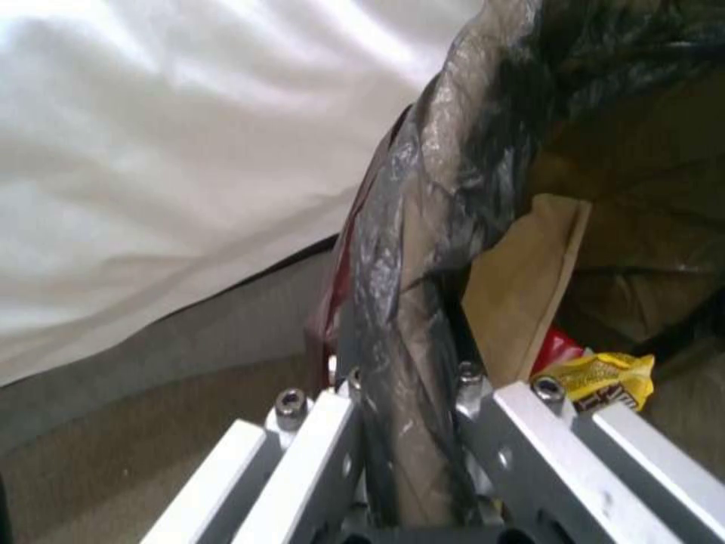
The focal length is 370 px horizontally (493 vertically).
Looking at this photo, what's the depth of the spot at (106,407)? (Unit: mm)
About 506 millimetres.
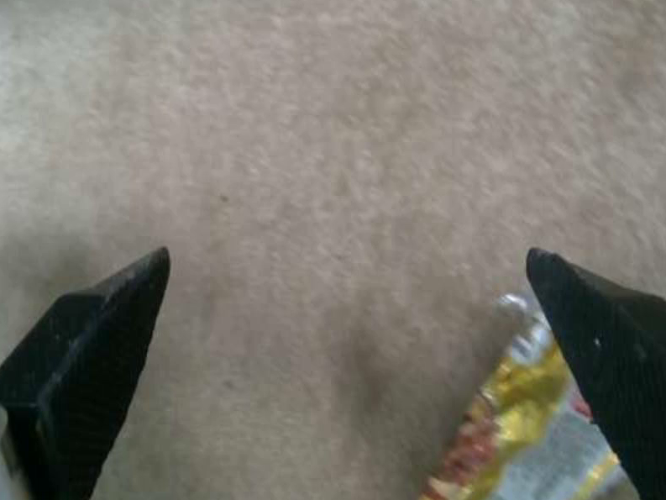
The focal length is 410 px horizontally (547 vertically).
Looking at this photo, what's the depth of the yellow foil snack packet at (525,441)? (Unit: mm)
About 173 millimetres.
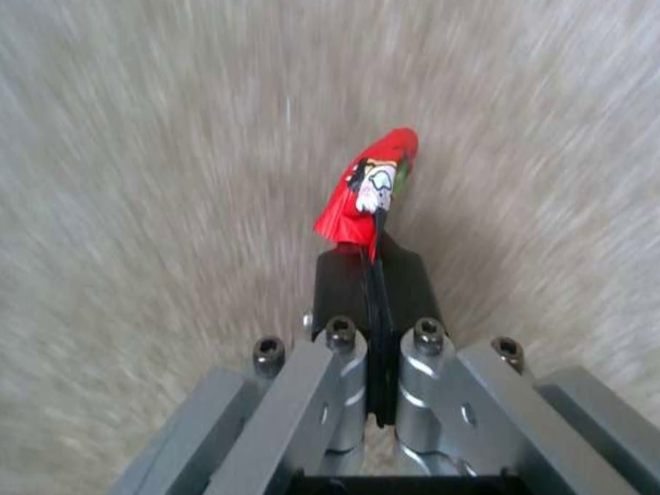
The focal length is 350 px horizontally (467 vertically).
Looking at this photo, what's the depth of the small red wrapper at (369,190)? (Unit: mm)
About 117 millimetres.
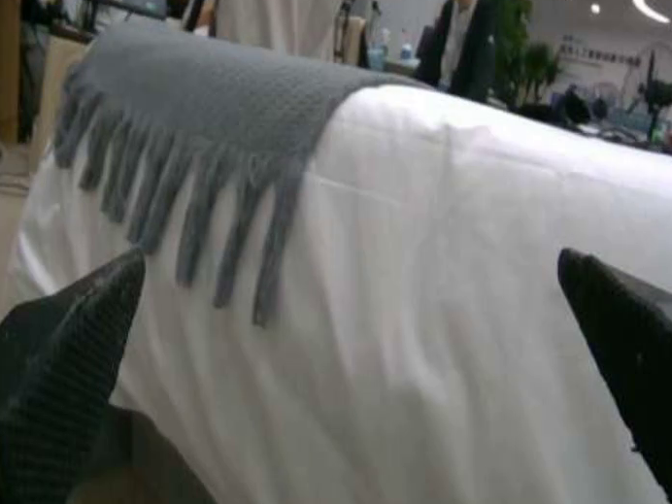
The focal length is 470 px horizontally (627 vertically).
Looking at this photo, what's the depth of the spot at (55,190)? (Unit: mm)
About 482 millimetres.
